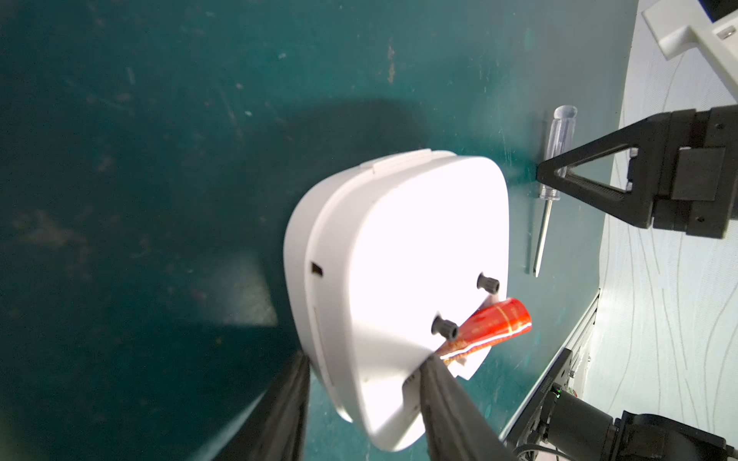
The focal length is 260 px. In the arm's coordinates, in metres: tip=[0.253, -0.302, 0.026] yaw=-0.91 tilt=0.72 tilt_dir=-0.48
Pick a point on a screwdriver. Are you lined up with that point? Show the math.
Screwdriver: at (565, 114)
Where the gripper would land, going straight down: (366, 370)
Gap right in the image ~ 0.223 m
Gap up in the image ~ 0.111 m
Image right, in the arm's axes = (cos(yaw), sin(yaw)) = (cos(-0.91), sin(-0.91)) = (0.614, -0.790)
Image up, in the arm's axes = (-sin(yaw), cos(yaw)) = (0.790, 0.614)
Move = gap right * image right + gap up * image up = 0.223 * (0.614, -0.790) + 0.111 * (0.790, 0.614) = (0.225, -0.108) m
Goal = tip + move = (0.253, -0.302) + (0.225, -0.108) = (0.478, -0.410) m
Distance to move = sqrt(0.225**2 + (-0.108)**2) = 0.250 m
Lined up (within 0.02 m)? 0.250 >= 0.02, so no
